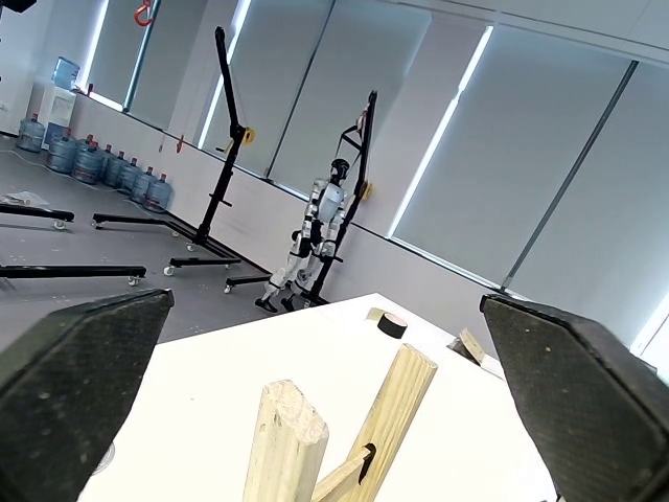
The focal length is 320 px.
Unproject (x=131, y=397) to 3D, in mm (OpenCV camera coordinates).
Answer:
(-51, 31, 80)

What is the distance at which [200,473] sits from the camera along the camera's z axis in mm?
361

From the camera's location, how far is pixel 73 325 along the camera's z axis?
0.06m

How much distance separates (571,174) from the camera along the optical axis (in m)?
2.27

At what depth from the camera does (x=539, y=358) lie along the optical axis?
0.07 m

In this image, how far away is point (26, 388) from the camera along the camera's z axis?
0.05 metres

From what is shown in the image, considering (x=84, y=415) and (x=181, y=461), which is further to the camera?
(x=181, y=461)

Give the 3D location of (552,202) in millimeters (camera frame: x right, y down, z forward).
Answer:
(1589, -522, 2322)

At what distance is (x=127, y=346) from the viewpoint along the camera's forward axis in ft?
0.25

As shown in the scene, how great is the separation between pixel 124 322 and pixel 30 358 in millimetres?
25

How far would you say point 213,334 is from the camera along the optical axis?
626mm

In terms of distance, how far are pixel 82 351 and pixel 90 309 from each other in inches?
0.40

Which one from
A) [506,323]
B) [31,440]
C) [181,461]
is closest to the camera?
[31,440]

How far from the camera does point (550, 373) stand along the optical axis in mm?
67

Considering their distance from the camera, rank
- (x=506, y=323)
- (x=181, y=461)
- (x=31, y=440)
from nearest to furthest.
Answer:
(x=31, y=440) < (x=506, y=323) < (x=181, y=461)

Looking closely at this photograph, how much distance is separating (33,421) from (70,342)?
14 millimetres

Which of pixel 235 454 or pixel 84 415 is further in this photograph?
pixel 235 454

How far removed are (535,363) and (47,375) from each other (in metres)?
0.10

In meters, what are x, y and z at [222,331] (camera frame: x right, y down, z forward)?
(-0.228, 0.116, 0.647)

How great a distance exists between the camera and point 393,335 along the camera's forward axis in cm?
104.2

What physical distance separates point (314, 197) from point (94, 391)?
228.2 centimetres

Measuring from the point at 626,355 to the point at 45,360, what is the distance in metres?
0.10
